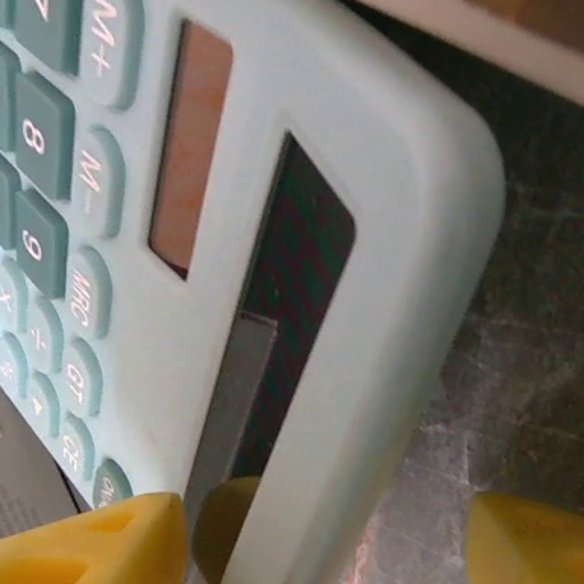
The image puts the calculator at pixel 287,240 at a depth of 6 cm.
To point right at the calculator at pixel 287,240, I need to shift 0 cm to the left and 5 cm up.
